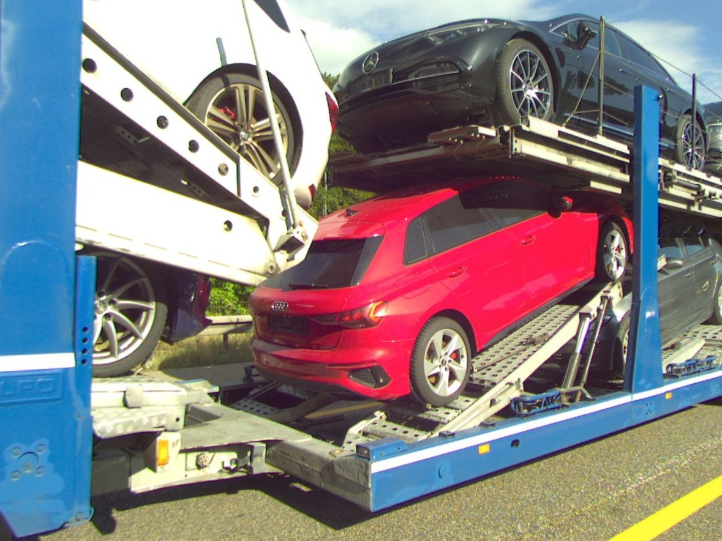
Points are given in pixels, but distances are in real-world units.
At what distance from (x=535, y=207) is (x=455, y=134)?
3.95ft

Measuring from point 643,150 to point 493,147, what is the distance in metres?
1.65

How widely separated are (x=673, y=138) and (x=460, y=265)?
3.12m

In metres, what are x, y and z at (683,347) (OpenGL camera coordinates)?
(3.55, -0.82, -6.83)

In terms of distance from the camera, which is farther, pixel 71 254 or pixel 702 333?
pixel 702 333

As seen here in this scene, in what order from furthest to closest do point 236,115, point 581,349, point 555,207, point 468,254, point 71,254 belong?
point 581,349 → point 555,207 → point 468,254 → point 236,115 → point 71,254

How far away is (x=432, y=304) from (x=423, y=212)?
0.77 meters

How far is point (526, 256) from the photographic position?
5069 millimetres

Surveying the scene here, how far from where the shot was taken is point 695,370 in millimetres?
6358

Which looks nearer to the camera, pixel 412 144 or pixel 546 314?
pixel 546 314

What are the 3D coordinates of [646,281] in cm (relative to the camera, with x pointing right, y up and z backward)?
(255, -9, -555)

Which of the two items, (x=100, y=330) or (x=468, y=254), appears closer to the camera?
(x=100, y=330)

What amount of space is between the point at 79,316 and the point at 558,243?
419 cm

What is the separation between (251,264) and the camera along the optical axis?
2961 millimetres

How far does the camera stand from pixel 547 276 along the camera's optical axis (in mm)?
5275

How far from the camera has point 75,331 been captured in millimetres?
2258

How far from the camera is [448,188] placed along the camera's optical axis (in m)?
5.02

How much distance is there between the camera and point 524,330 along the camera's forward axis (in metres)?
5.38

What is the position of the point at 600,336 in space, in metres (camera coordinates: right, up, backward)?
(2.10, -0.56, -5.42)

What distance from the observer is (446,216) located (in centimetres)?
473

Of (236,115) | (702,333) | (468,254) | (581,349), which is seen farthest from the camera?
(702,333)

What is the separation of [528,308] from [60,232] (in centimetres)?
384

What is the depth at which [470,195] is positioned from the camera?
496 cm
